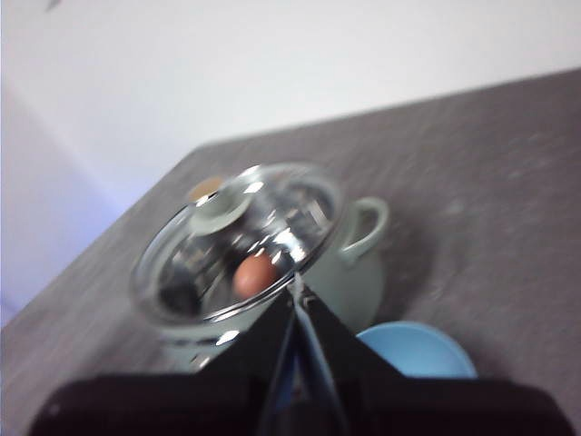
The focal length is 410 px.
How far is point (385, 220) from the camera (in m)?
0.360
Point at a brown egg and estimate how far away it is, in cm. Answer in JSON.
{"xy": [255, 276], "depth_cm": 44.0}
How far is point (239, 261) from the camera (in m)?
0.512
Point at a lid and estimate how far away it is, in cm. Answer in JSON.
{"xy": [237, 240], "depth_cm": 51.3}
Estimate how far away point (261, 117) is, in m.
0.964
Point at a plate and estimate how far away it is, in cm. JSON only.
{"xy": [416, 349], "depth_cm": 34.4}
